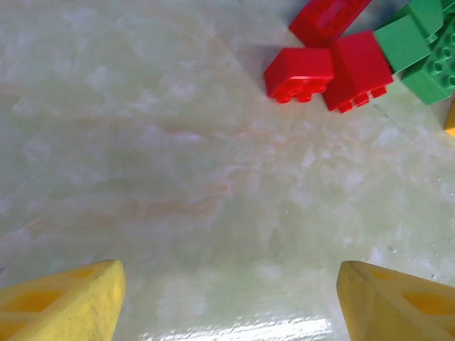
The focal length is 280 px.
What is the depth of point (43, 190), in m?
0.15
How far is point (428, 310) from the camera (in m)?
0.07
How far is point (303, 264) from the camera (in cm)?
18.0
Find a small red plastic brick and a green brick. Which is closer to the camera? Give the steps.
Small red plastic brick: at (301, 72), depth ≈ 16.4 cm
Green brick: at (400, 39), depth ≈ 18.8 cm
Depths: 16.4 < 18.8
Closer: small red plastic brick
